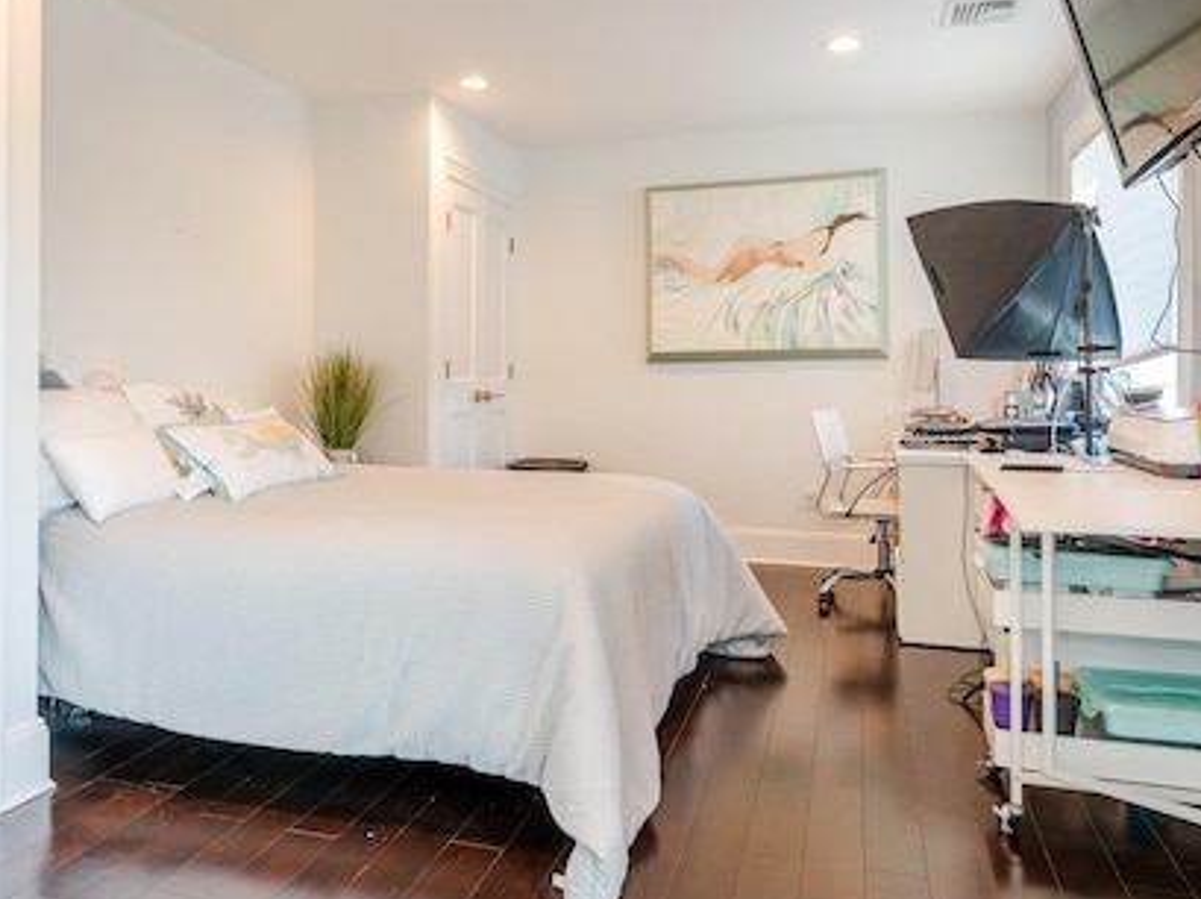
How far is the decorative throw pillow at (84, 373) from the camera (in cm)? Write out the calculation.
Edge pixels: (41, 368), (128, 377)
Physical span ≈ 30.8 cm
Span in the image = √((128 - 41)² + (377 - 368)²) = 87 px
Focal length ≈ 900 px
Distance from the camera = focal length × physical span / span in the image = 900 × 30.8 / 87 = 318.6 cm
